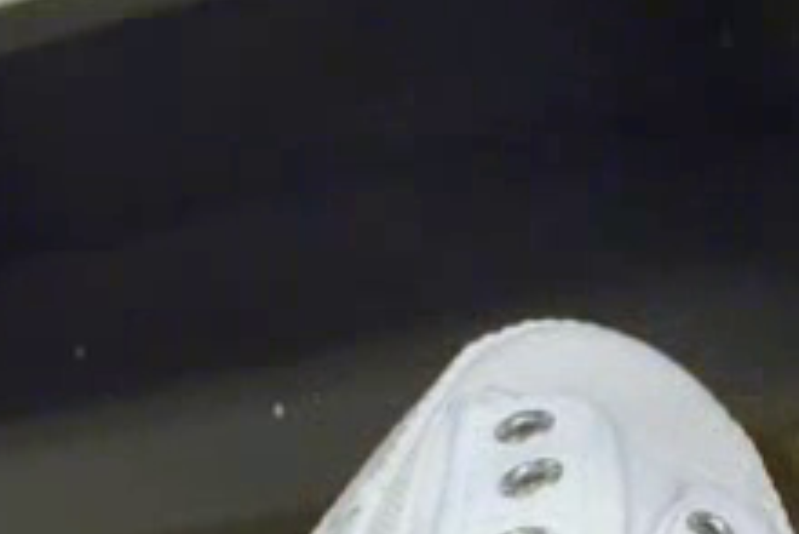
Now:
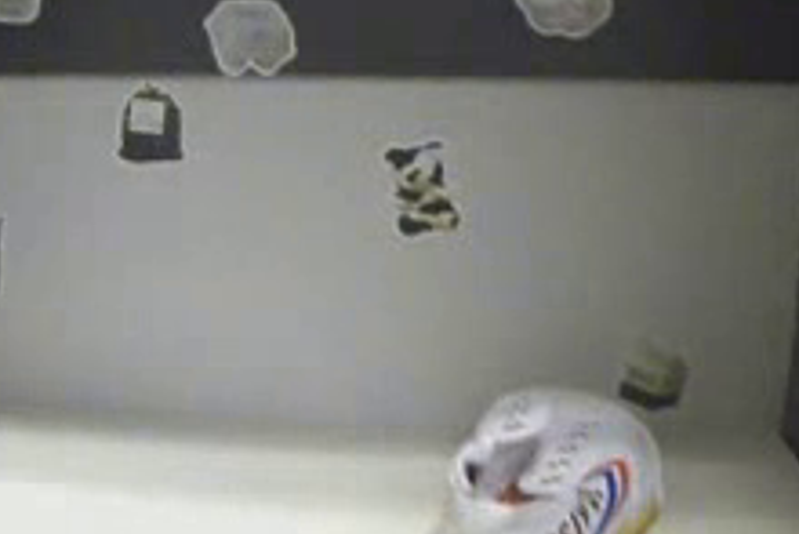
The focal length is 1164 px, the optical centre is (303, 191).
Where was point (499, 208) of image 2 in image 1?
out of view
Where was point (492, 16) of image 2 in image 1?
out of view
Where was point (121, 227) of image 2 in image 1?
out of view
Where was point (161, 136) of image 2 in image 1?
out of view
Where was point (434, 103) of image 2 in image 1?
out of view
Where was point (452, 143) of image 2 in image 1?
out of view
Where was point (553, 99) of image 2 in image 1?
out of view
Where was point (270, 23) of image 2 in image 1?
out of view
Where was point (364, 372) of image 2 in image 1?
out of view
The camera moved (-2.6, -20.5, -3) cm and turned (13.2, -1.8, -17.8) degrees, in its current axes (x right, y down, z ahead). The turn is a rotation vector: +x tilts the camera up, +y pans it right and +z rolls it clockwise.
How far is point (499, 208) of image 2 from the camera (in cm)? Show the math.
Match in image 1: out of view, so can't triangulate
Depth: about 60.2 cm
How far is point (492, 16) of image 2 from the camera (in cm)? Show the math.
Match in image 1: out of view, so can't triangulate
Depth: about 59.1 cm
